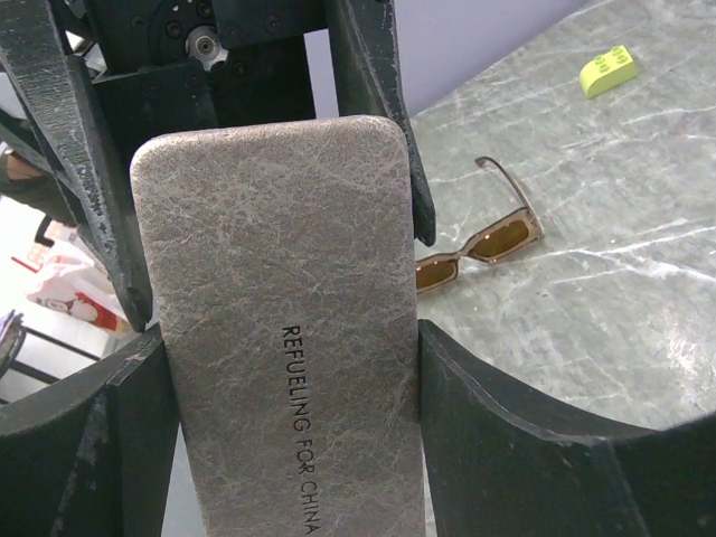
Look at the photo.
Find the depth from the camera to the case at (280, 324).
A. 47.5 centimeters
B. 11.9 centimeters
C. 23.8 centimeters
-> B
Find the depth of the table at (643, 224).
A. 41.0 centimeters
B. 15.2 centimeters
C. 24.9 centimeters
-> A
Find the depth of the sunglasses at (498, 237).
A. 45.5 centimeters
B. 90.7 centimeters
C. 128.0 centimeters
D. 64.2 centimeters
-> A
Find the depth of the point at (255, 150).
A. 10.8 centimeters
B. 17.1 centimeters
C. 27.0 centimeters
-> A
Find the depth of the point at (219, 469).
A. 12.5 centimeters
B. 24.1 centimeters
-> A
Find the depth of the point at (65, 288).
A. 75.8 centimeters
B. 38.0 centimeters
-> A
